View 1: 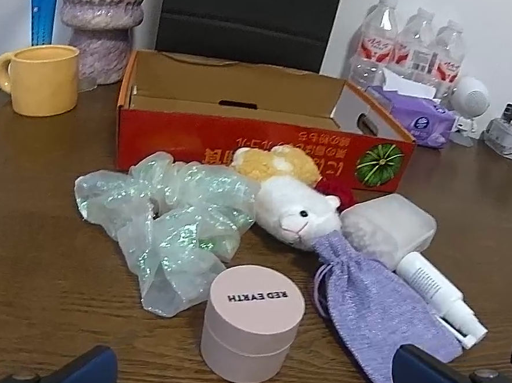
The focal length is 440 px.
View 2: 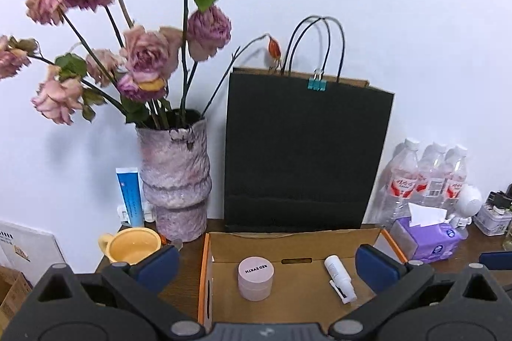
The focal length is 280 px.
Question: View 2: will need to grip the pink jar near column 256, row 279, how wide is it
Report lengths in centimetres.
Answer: Approx. 5.5 cm.

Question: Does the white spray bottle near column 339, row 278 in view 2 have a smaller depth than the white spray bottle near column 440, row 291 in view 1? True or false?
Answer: False.

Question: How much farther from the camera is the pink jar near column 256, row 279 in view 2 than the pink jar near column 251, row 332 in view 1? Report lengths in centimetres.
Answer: 17.4 cm.

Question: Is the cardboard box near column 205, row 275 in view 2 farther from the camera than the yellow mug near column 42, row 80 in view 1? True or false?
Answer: False.

